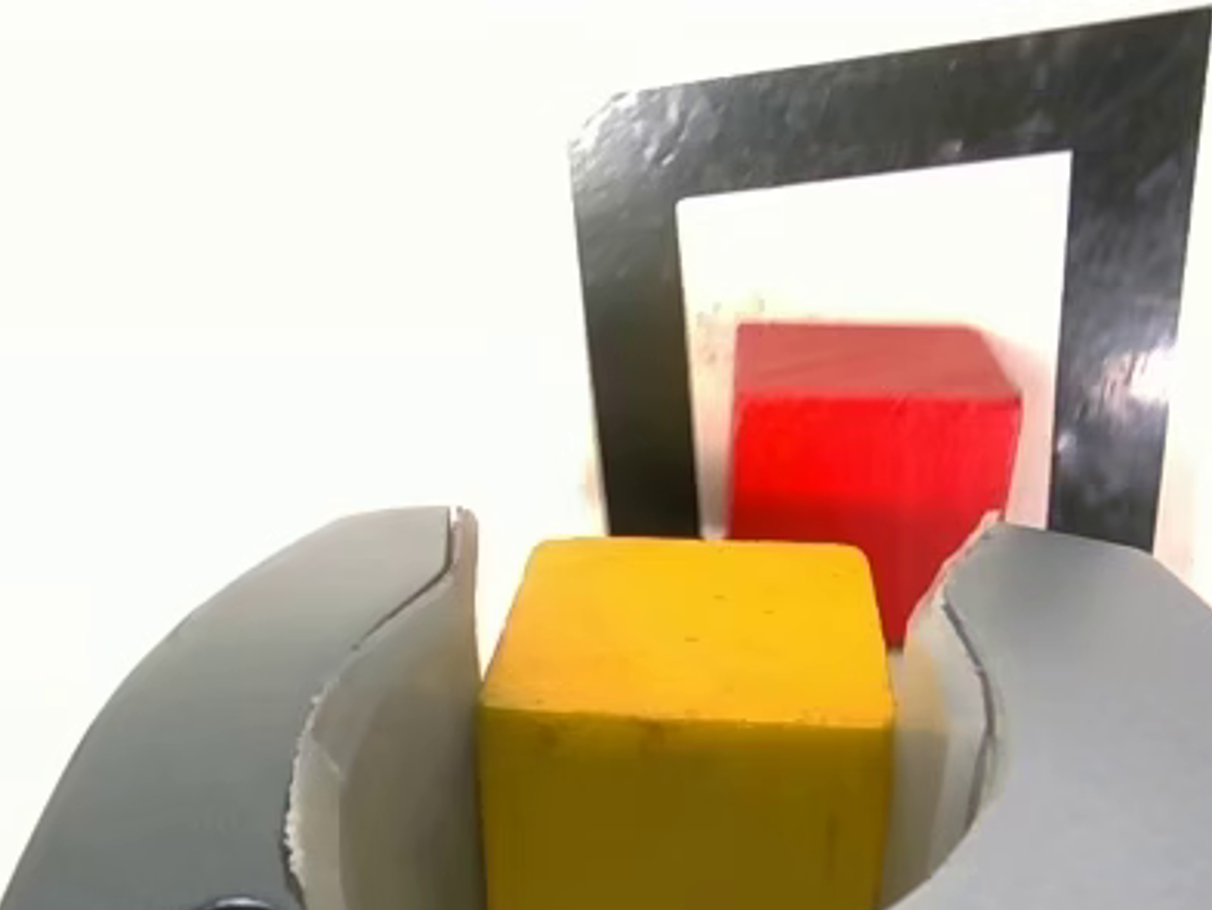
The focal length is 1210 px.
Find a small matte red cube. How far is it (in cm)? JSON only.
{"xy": [874, 430], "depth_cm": 17.2}
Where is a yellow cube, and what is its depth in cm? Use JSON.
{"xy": [766, 778], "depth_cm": 11.2}
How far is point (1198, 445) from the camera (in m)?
0.204
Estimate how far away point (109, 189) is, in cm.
21.8
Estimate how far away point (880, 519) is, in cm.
17.7
